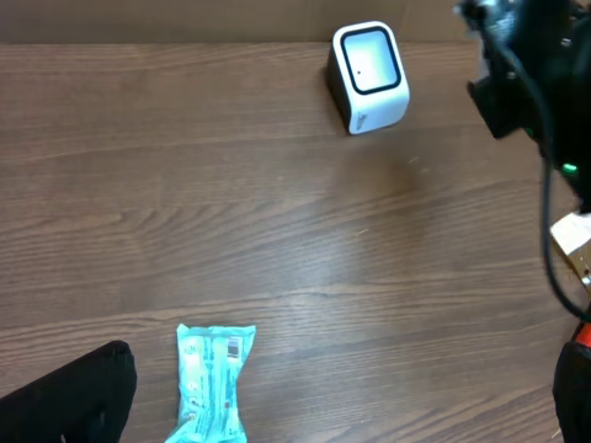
Query: Do you think the white cube-shaped scanner is narrow enough for the gripper fingers if they open to 6 cm? Return JSON.
Result: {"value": false}
Query: To get the package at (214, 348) over to the white cube-shaped scanner, would it have to go right or left in the image? Return JSON.
Result: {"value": "right"}
Query: Where is the white cube-shaped scanner vertically in the frame compared to the package, up or down? Return JSON.
Result: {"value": "up"}
